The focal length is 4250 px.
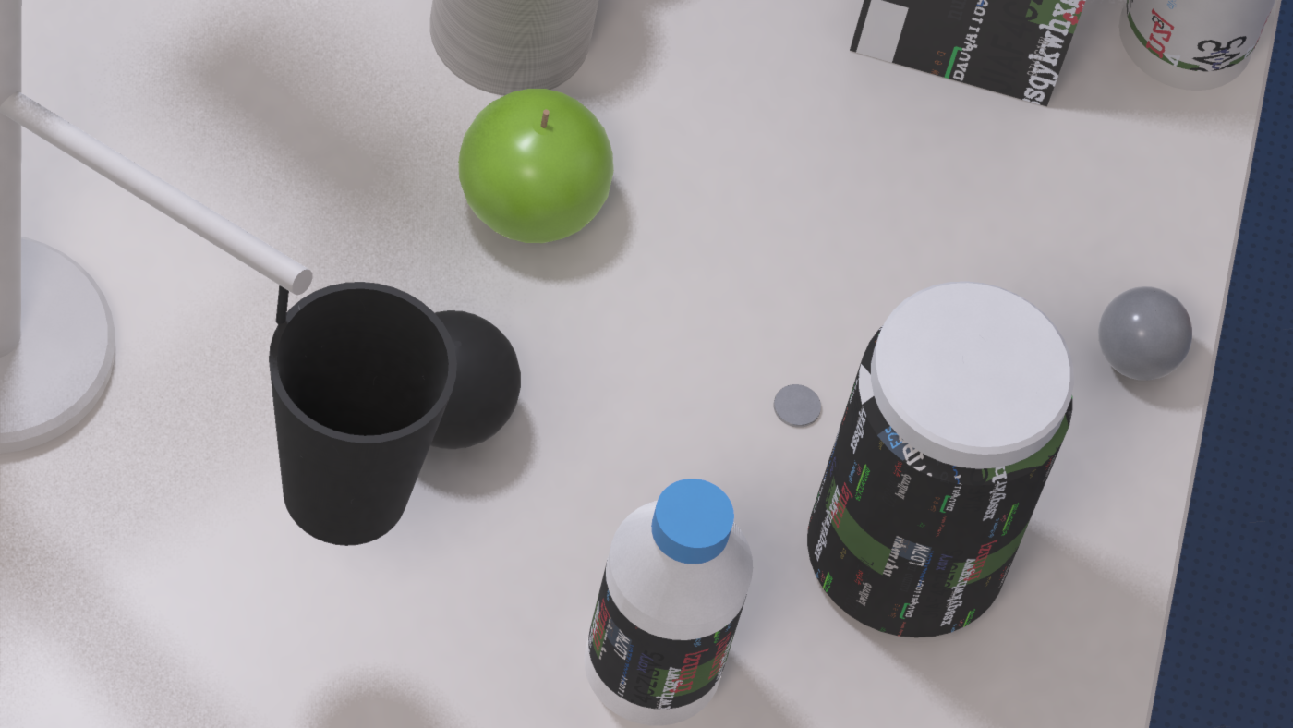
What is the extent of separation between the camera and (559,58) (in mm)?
1835

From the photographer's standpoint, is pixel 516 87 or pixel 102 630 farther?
pixel 516 87

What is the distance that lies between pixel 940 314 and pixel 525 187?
21.5cm

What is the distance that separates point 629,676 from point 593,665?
26mm

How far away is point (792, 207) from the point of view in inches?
72.35

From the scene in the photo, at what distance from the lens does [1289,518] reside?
2832mm

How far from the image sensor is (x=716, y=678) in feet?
5.544

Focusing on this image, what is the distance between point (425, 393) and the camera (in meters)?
1.572

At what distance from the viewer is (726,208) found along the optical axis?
1.833 meters

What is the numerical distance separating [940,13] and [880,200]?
0.280 ft

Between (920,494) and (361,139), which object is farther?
(361,139)

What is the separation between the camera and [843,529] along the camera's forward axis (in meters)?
1.693

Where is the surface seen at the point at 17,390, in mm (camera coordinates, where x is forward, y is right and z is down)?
(1726, -255, 11)

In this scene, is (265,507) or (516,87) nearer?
(265,507)

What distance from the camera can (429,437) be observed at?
1546 millimetres

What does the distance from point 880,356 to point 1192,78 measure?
0.331m

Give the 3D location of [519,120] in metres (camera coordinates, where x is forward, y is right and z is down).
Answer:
(1.771, -0.053, -0.101)
